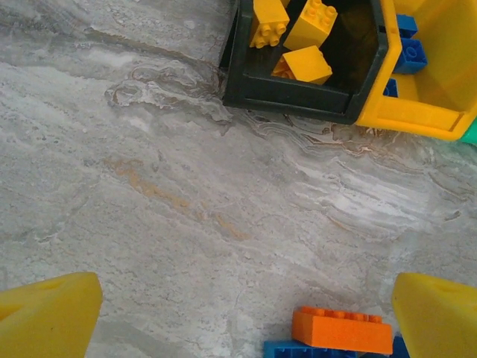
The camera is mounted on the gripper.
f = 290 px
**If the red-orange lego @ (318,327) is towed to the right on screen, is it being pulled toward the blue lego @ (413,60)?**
yes

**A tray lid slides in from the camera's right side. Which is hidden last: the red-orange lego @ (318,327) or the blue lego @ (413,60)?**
the red-orange lego

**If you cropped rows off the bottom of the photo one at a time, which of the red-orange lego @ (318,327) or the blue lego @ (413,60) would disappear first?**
the red-orange lego

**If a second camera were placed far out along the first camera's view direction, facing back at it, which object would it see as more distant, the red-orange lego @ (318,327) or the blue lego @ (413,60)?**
the red-orange lego

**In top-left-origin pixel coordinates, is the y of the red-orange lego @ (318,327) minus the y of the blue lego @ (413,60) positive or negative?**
positive

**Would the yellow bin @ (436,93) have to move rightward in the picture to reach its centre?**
no

